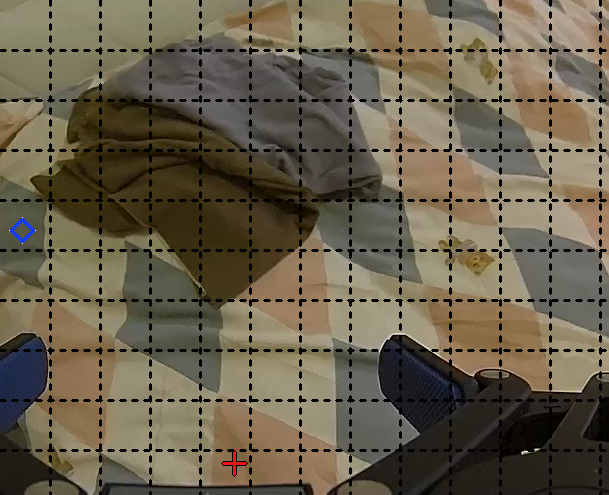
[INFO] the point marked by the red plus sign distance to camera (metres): 0.467
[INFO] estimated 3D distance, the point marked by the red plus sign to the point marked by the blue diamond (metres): 0.431
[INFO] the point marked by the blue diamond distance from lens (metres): 0.647
